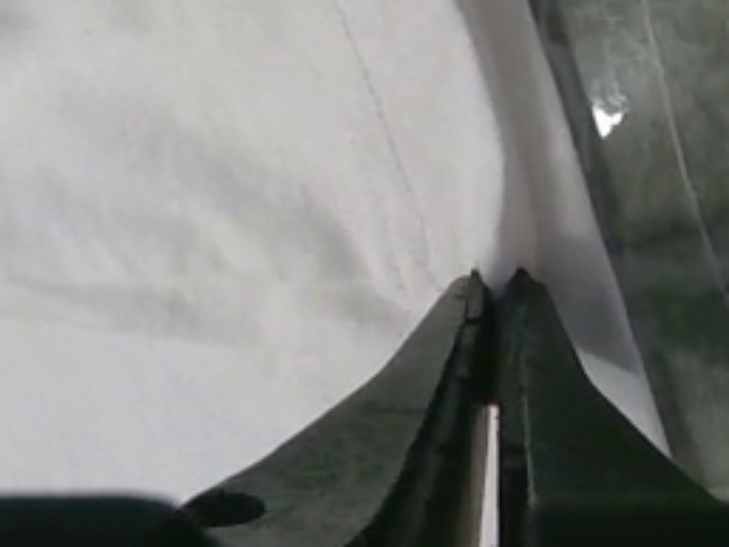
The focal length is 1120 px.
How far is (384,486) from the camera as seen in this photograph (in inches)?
3.25

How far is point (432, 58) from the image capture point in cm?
13.4

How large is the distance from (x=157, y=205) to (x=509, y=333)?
75mm

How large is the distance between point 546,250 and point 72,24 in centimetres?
7.7

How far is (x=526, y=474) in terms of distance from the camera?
0.279 feet

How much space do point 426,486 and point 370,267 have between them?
79mm

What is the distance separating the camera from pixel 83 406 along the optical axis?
0.231m

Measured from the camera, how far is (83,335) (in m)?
0.219

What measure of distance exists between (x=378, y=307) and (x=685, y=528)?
0.132m

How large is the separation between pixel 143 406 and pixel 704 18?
13.8 centimetres

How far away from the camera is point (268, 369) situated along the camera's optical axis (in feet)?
0.621

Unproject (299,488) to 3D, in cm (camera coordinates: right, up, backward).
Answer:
(-0.4, -1.5, -8.3)

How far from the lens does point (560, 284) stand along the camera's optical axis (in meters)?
0.146

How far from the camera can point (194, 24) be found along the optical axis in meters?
0.154

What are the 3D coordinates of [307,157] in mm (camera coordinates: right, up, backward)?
(-8, 16, -157)

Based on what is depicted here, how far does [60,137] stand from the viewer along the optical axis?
0.184 meters

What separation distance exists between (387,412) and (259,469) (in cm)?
1.4

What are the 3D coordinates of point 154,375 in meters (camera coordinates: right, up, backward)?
(-0.037, -0.018, -0.212)
